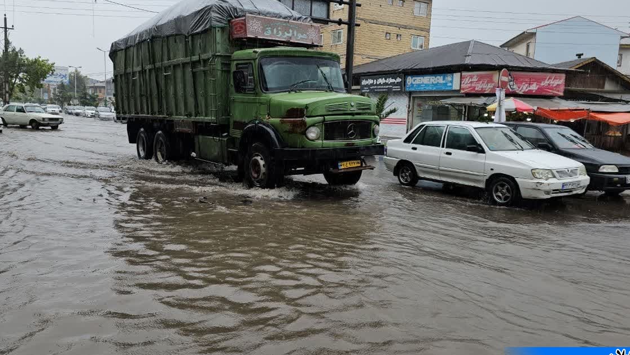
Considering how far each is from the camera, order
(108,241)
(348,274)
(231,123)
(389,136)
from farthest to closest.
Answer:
1. (389,136)
2. (231,123)
3. (108,241)
4. (348,274)

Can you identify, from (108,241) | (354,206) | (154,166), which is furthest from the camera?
(154,166)

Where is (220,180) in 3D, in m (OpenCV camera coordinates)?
(-2.24, 0.07, 11.93)

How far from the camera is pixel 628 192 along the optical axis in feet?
40.9

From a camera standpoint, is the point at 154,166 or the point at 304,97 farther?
the point at 154,166

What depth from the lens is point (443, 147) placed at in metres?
10.7

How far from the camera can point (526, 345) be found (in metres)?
3.75

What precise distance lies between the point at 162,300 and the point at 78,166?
10740 millimetres

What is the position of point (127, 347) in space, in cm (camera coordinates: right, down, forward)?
(-132, 119, 353)

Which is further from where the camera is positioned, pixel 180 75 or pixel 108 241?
pixel 180 75

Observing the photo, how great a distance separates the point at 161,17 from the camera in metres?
13.4

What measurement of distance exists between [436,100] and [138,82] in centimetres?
1737

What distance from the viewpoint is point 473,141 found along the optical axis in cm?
1016

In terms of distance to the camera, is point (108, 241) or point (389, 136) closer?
point (108, 241)

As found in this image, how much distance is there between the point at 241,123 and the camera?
10398mm

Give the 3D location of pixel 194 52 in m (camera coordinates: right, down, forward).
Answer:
(-2.77, -2.87, 11.55)

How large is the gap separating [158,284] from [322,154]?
504cm

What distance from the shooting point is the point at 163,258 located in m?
5.66

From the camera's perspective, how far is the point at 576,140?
37.7 feet

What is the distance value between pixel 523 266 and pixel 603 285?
2.59ft

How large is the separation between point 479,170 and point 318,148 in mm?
3194

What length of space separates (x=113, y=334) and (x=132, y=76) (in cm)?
1304

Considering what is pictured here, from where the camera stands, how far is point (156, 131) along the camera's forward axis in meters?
14.6
